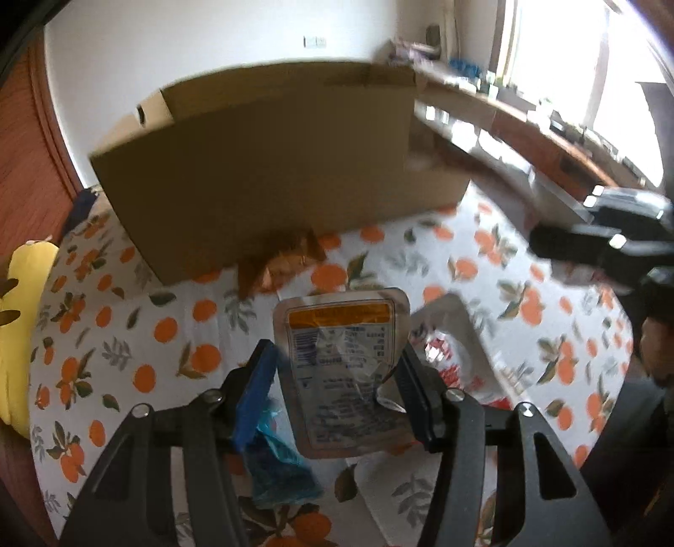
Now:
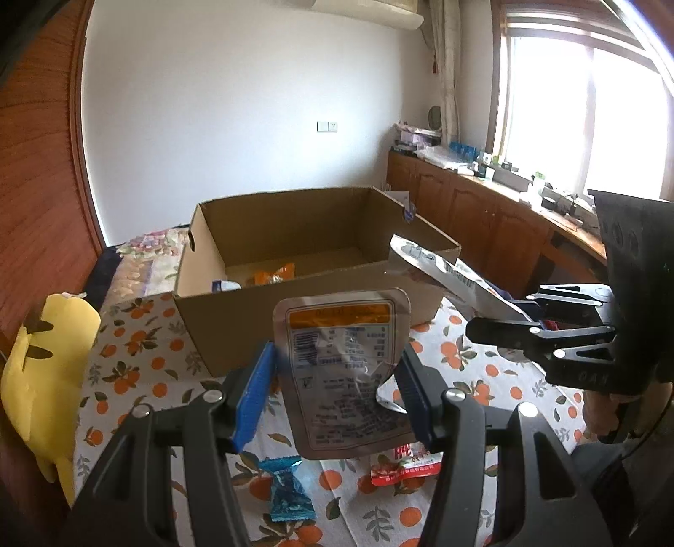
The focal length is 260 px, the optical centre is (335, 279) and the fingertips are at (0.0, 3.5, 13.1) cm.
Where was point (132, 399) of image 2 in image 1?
[75, 335]
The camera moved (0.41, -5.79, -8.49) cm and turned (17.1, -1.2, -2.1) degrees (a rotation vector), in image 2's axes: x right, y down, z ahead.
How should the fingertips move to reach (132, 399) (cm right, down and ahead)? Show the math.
Same point in image 1: (75, 335)
Lens distortion: too large to triangulate
Depth by eye ≈ 20.7 cm
Right of the camera ≈ -23.5 cm
Down from the camera ≈ 14.0 cm
Offset = (right, down, depth) - fingertips = (-23.5, 14.0, 20.7) - (0.0, 3.5, 13.1) = (-23.5, 10.5, 7.6) cm
Between the fingers? no
